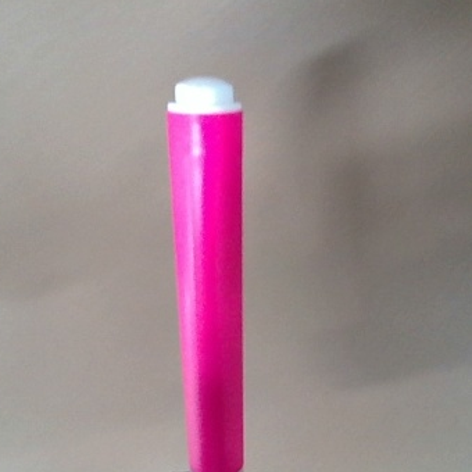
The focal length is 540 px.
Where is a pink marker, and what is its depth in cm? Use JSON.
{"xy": [204, 113], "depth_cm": 10.2}
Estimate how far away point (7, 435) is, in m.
0.340
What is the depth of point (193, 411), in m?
0.136
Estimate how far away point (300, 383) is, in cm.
23.6
